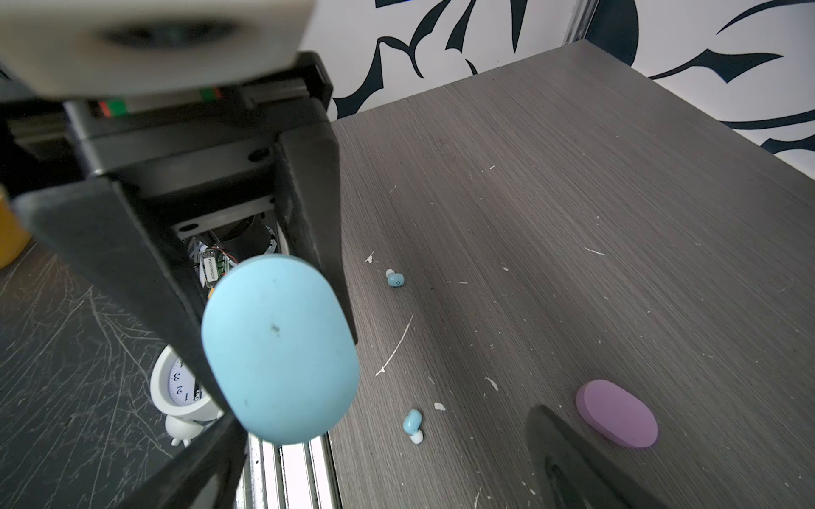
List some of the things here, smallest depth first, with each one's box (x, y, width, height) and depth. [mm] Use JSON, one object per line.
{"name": "purple oval block", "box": [576, 380, 82, 68], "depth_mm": 250}
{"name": "small blue white capsule", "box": [385, 269, 20, 19], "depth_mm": 358}

